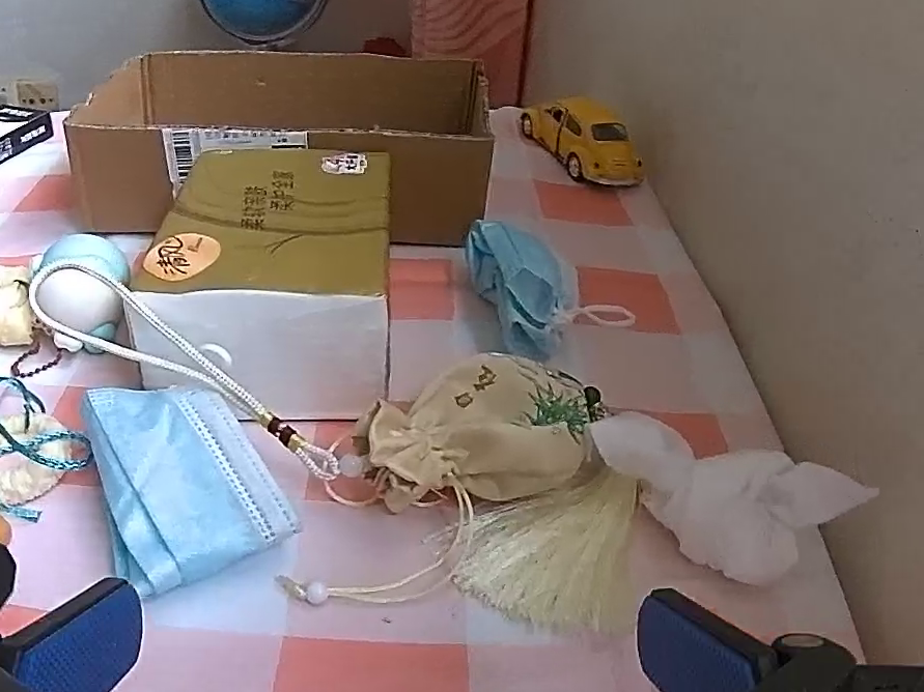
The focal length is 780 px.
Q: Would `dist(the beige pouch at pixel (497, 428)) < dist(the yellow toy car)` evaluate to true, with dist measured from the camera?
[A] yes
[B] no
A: A
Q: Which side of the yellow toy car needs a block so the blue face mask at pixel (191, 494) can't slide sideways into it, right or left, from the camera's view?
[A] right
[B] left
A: B
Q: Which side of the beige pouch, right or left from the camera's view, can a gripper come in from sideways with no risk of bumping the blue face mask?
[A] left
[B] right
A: B
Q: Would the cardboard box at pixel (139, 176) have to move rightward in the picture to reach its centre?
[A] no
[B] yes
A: B
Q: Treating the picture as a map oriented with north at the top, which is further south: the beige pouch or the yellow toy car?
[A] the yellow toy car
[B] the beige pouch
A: B
